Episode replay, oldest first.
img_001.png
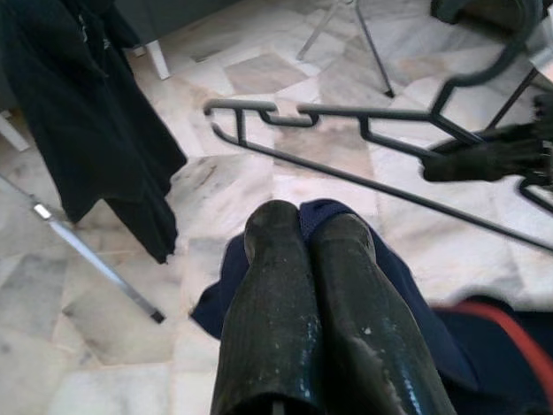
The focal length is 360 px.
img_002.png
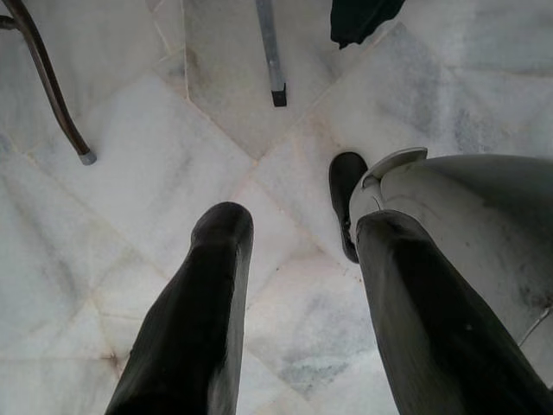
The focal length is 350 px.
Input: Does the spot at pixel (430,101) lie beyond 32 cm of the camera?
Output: yes
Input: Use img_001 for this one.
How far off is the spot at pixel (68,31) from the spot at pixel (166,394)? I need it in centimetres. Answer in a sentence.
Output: The distance from the spot at pixel (166,394) to the spot at pixel (68,31) is 74.4 cm.
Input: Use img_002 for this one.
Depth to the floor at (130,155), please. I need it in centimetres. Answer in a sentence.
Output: Looking through the camera, the floor at (130,155) is about 64.3 cm away.
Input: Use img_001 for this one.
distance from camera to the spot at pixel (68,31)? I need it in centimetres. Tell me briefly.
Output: The spot at pixel (68,31) sits 45.7 cm from the camera.
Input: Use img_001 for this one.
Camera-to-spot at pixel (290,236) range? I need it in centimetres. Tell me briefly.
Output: The depth of the spot at pixel (290,236) is 8.0 cm.
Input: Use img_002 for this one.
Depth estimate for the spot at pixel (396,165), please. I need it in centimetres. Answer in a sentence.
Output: The camera sees the spot at pixel (396,165) at a depth of 28.2 cm.
